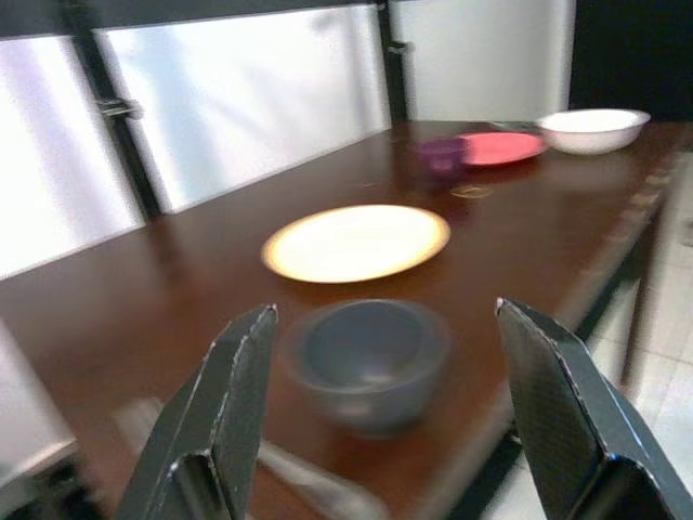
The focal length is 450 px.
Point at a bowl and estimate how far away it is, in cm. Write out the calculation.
Pixel: (366, 358)
Opposite edges: (301, 328), (434, 389)
Size in the image = √((434 - 301)² + (389 - 328)²) = 146 px
Real size ≈ 9.4 cm
Depth = focal length × real size / size in the image = 450 × 9.4 / 146 = 29.0 cm
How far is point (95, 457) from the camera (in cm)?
30.8
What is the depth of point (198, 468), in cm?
6.7
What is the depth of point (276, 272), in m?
0.507
